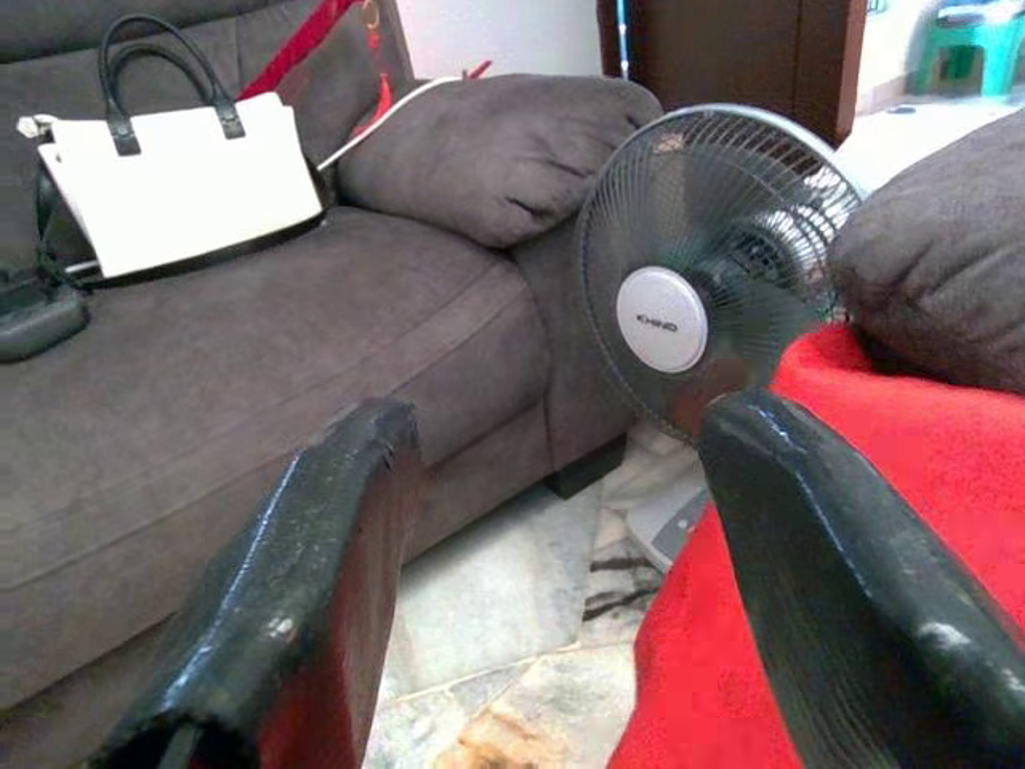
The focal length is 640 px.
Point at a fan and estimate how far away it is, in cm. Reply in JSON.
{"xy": [705, 265], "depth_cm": 60.7}
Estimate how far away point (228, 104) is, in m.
0.85
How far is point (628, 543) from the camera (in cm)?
88.8
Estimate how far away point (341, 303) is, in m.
0.68
